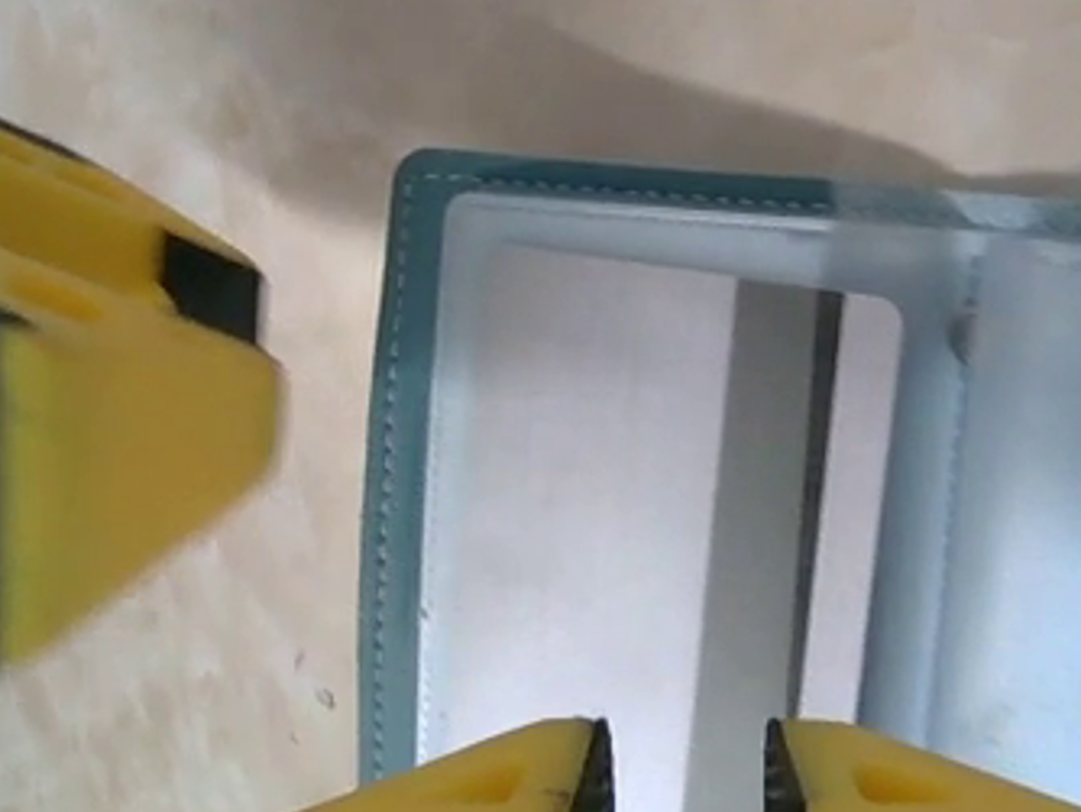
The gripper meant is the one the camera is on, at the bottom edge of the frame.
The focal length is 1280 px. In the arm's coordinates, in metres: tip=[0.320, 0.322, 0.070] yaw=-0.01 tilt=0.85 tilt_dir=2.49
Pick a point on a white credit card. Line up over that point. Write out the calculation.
White credit card: pixel (619, 512)
Spot straight below the gripper: (1000, 660)
Error right in the picture: about -0.045 m
Error up in the picture: about 0.012 m
Picture right, in the arm's axes = (cos(yaw), sin(yaw)) = (cos(-0.01), sin(-0.01)) = (1.000, -0.010)
Picture up, in the arm's axes = (-sin(yaw), cos(yaw)) = (0.010, 1.000)
Move = error right * picture right + error up * picture up = -0.045 * (1.000, -0.010) + 0.012 * (0.010, 1.000) = (-0.045, 0.012) m
Target = tip + move = (0.320, 0.322) + (-0.045, 0.012) = (0.275, 0.334) m
Distance to move = sqrt((-0.045)^2 + 0.012^2) = 0.047 m
Lined up before the move (within 0.02 m)? 0.047 >= 0.02, so no
